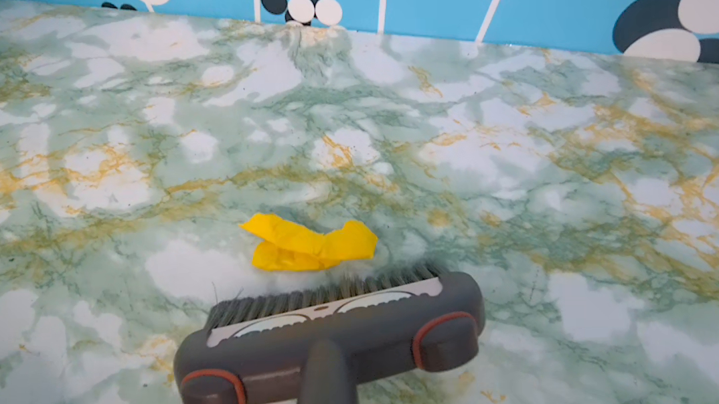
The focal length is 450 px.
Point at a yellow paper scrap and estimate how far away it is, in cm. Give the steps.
Pixel: (293, 248)
Opposite edges: (262, 242), (377, 242)
Apparent size = 377 - 262 = 115 px
True size ~ 7.6 cm
Distance from the camera = focal length * true size / apparent size = 450 * 7.6 / 115 = 29.7 cm
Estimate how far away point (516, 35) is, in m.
0.384
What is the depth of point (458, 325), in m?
0.157
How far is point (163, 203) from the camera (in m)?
0.330
